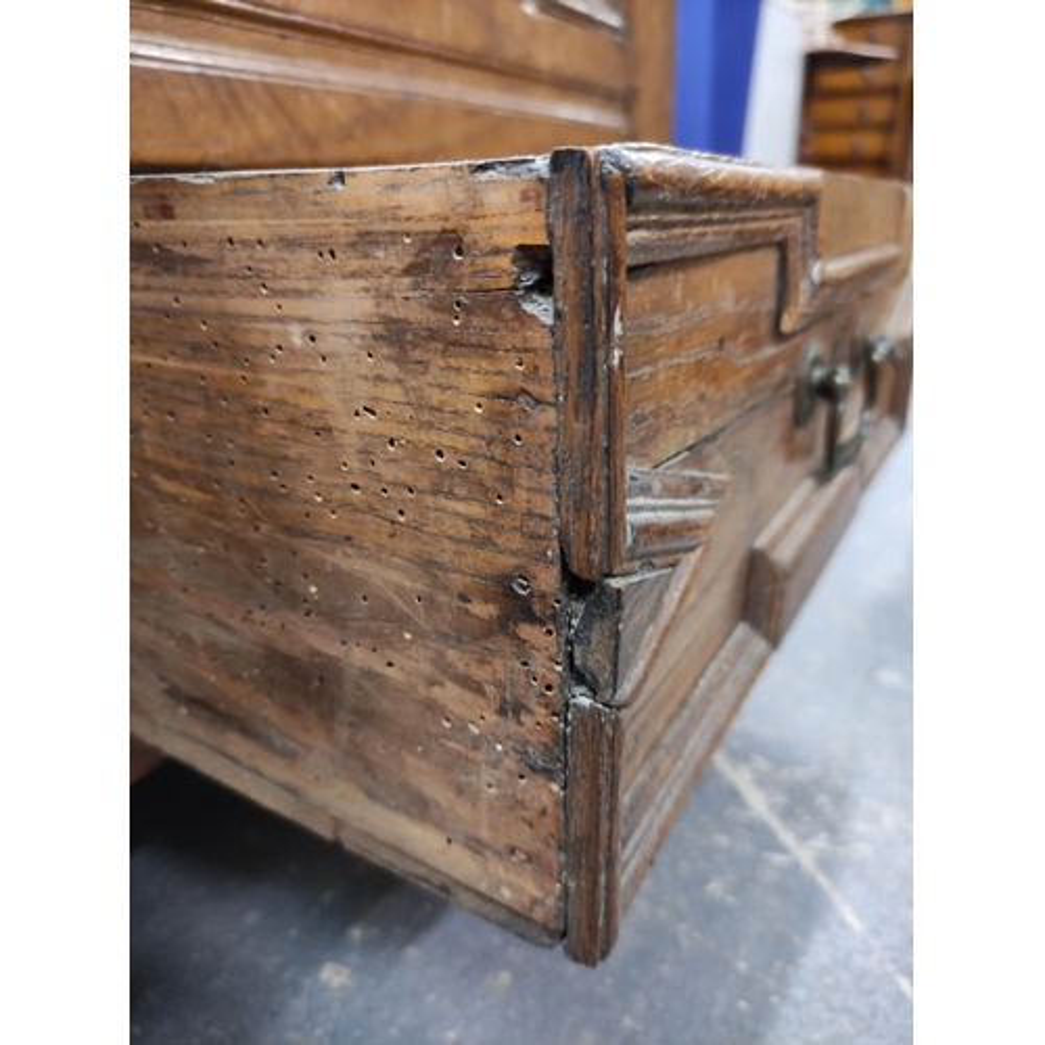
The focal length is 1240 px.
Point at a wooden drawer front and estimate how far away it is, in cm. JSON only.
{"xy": [711, 452], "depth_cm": 36.9}
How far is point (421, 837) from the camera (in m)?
0.367
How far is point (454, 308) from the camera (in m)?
0.303
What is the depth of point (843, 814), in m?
0.523
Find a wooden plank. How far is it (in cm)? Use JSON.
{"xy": [358, 508], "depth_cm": 34.0}
